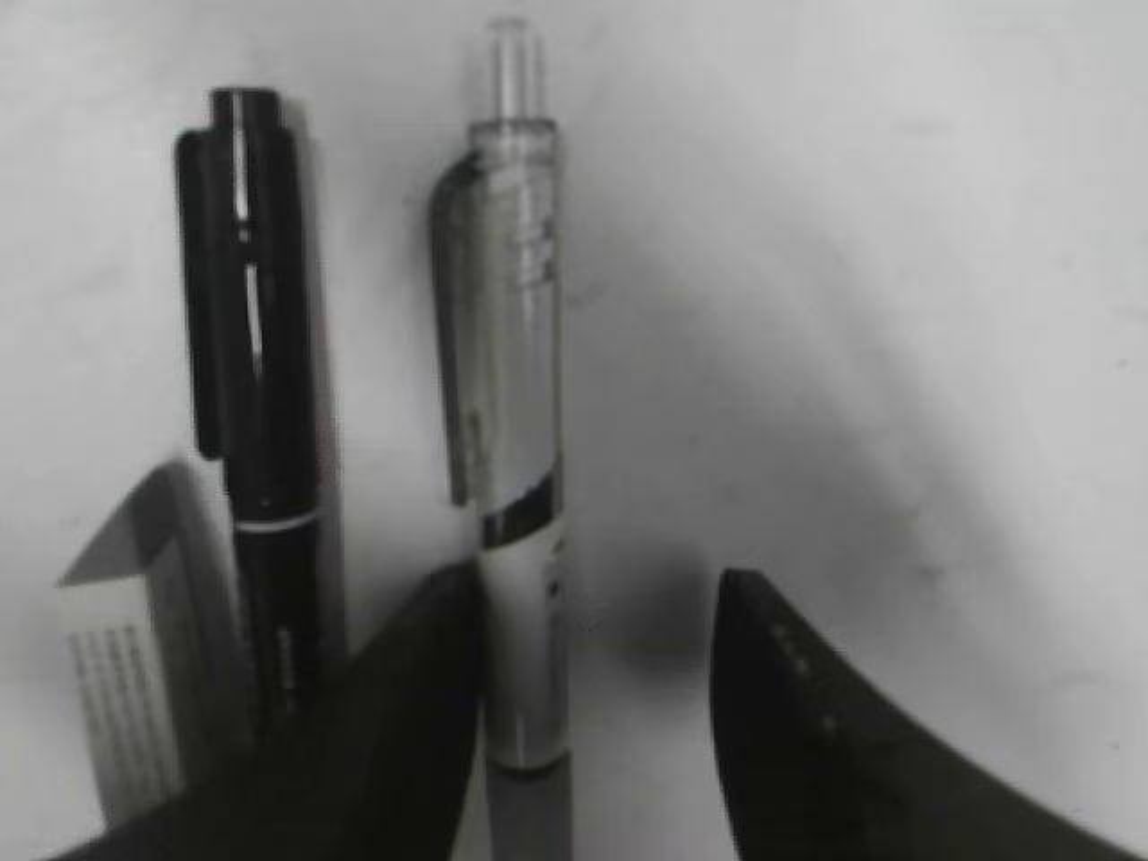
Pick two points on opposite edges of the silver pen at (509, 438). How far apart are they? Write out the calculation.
Physical size ≈ 1.5 cm
Endpoints: (447, 440), (562, 438)
Size in the image = √((562 - 447)² + (440 - 438)²) = 115 px
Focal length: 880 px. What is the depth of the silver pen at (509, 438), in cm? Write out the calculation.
Distance from the camera = focal length · physical size / size in the image = 880 · 1.5 / 115 = 11.5 cm
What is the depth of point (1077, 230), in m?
0.13
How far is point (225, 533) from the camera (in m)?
0.12
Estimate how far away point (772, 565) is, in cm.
13.1
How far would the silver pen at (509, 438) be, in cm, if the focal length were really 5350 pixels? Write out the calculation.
Distance from the camera = focal length · physical size / size in the image = 5350 · 1.5 / 115 = 69.8 cm
